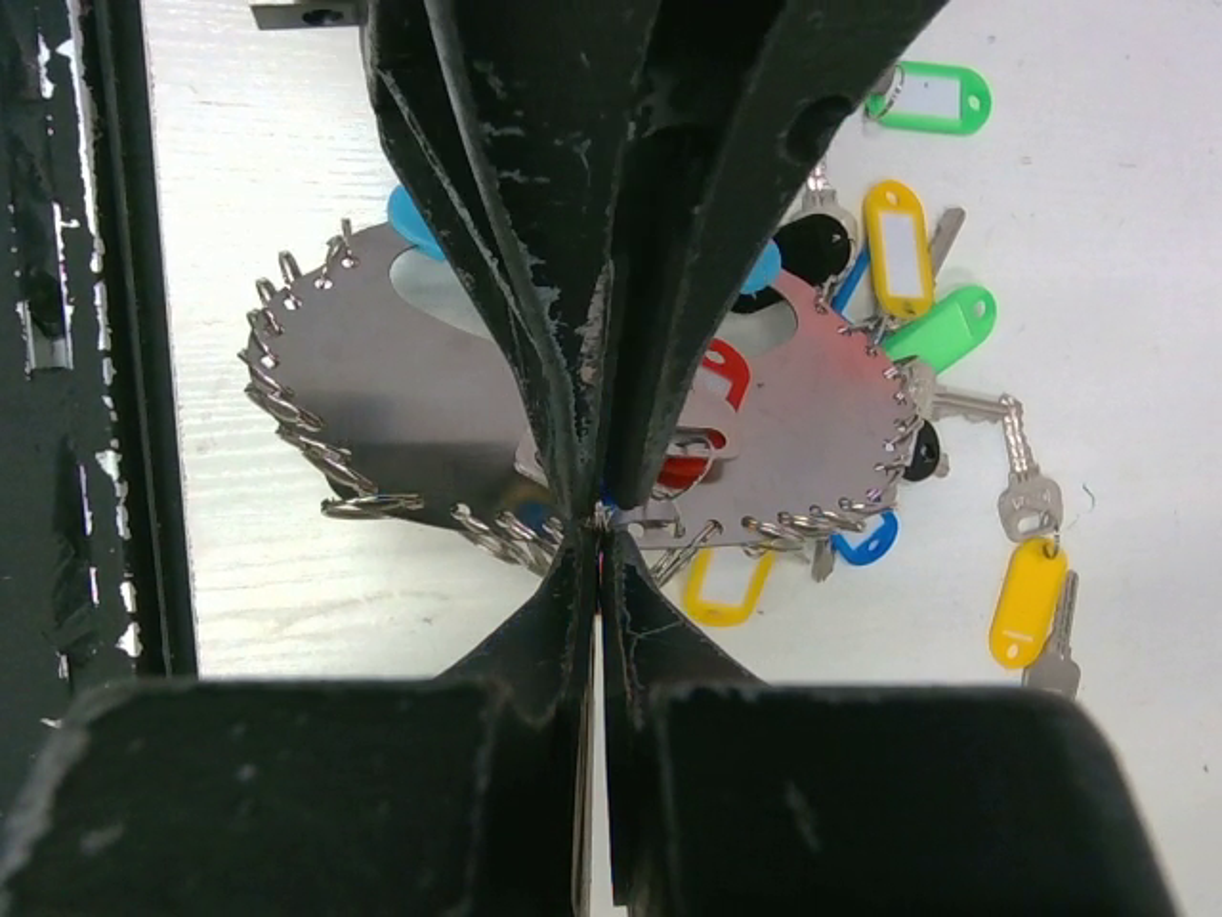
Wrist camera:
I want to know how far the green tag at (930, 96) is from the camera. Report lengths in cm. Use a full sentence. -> The camera depth at the green tag at (930, 96) is 25 cm.
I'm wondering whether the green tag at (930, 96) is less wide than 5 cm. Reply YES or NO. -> YES
